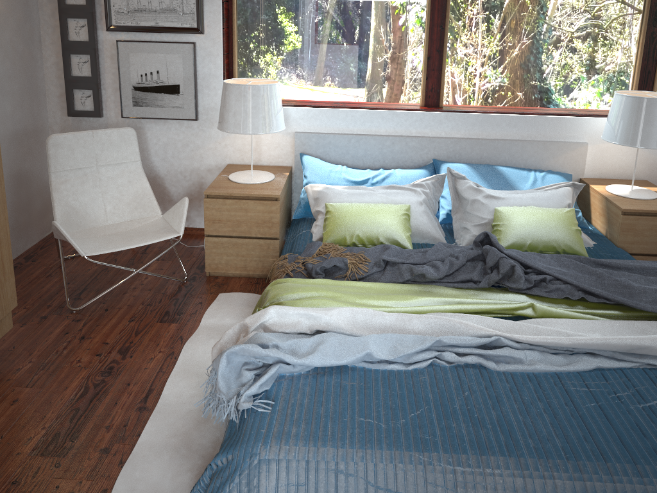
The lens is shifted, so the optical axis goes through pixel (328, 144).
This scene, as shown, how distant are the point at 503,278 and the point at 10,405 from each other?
202 cm

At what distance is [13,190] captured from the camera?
133 inches

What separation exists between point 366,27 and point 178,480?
270 cm

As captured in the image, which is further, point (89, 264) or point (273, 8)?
point (273, 8)

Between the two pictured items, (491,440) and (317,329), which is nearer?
(491,440)

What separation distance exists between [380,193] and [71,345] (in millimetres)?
1703

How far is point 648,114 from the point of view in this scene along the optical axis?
3.06 m

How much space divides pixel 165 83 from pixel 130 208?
0.83 m

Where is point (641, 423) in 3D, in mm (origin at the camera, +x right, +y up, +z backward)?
(955, -850, -1710)

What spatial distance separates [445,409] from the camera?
5.72ft

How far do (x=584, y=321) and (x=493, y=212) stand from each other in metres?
0.92

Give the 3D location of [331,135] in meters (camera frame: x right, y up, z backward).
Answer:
(0.02, 0.06, -3.62)

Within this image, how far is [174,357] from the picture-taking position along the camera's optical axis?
247cm

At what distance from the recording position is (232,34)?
367cm

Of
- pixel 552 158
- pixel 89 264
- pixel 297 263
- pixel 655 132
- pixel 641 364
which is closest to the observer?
pixel 641 364

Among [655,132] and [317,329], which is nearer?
[317,329]

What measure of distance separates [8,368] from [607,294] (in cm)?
250

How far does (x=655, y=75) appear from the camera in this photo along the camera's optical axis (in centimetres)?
360

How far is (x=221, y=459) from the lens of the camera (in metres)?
1.61

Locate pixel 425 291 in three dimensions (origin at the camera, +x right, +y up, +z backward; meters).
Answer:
(0.41, -0.62, -2.36)

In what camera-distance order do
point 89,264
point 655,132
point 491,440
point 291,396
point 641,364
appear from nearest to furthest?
point 491,440 → point 291,396 → point 641,364 → point 655,132 → point 89,264

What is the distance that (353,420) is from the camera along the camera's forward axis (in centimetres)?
169

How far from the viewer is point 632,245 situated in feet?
10.0
